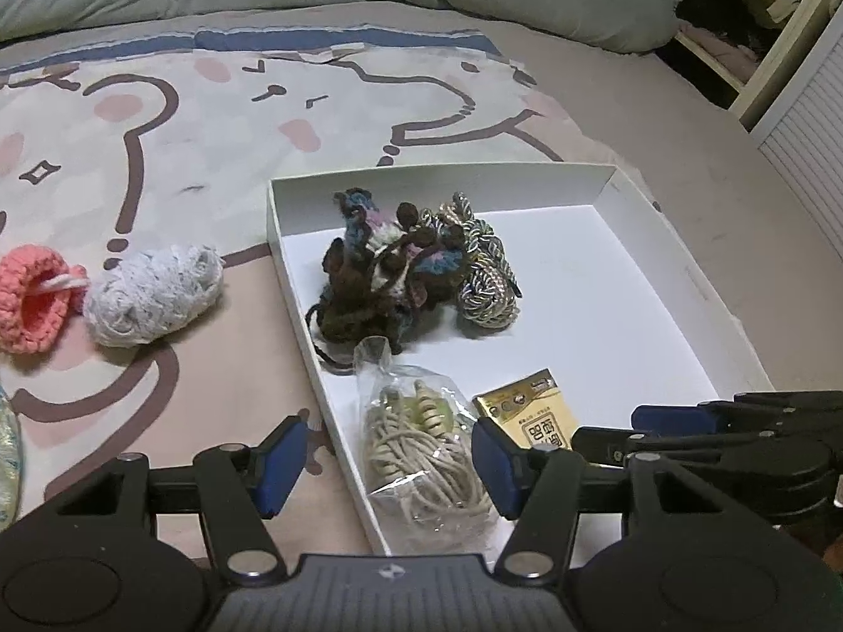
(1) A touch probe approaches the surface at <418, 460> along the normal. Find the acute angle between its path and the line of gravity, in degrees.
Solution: 13
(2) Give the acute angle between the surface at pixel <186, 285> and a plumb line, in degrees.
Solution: 36
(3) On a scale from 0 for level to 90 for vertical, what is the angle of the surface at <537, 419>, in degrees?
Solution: 2
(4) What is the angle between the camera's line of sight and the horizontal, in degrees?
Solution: 52
